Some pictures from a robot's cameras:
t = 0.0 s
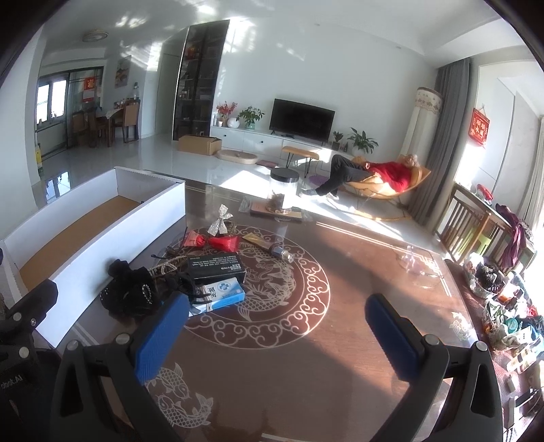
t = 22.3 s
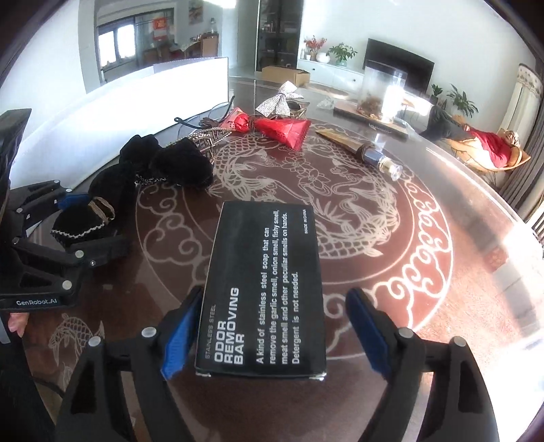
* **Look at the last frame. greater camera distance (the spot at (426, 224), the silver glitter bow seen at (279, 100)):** the silver glitter bow seen at (279, 100)
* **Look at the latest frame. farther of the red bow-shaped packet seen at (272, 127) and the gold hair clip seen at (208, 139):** the red bow-shaped packet
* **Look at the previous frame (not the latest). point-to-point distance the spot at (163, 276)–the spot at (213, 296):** 0.10 metres
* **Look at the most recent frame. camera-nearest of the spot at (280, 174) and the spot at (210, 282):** the spot at (210, 282)
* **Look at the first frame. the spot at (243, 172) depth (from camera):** 2.40 metres
